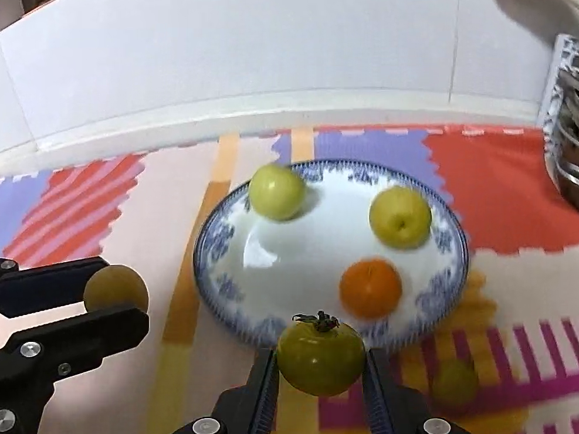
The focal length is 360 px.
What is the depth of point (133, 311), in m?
0.121
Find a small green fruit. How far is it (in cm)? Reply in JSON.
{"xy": [456, 381], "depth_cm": 19.1}
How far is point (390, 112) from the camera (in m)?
0.390
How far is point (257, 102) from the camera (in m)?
0.394
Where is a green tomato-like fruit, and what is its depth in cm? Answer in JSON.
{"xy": [321, 355], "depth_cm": 11.0}
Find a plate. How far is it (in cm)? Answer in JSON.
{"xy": [453, 270], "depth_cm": 26.0}
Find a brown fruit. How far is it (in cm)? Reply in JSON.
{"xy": [116, 285], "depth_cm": 12.3}
